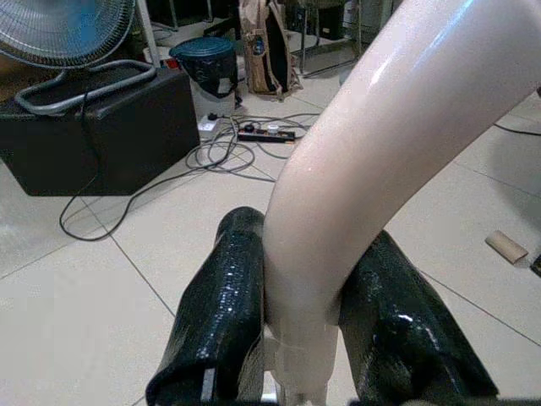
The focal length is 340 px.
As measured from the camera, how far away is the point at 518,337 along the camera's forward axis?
72.1 centimetres

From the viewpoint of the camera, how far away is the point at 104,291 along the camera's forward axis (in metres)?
0.831

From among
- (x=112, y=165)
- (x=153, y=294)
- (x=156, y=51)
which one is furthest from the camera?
(x=156, y=51)

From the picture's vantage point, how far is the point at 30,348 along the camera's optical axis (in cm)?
73.5

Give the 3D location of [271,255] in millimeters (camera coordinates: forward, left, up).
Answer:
(69, 0, -11)

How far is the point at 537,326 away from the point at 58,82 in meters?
1.394

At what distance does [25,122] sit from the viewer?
919 mm

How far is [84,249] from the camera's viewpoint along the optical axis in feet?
3.032

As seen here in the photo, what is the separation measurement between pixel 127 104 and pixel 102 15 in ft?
0.783

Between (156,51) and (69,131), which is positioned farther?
(156,51)

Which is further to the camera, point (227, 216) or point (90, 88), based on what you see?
point (90, 88)

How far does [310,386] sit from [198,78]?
1.303 m

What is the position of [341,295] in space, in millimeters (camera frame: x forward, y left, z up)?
(76, -16, -21)

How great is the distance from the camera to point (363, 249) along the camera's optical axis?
67 mm

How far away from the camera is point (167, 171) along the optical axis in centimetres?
116.6

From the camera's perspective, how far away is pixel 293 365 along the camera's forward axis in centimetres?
9.7

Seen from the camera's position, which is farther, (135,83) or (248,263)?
(135,83)

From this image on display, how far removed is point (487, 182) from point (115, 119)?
1.130m

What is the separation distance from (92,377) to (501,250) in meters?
0.989

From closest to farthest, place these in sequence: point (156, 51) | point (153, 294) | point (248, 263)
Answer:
point (248, 263) < point (153, 294) < point (156, 51)

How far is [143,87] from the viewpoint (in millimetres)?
1015

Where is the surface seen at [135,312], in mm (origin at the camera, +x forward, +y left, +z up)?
(788, 312, -261)

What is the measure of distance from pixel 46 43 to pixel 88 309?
673 millimetres
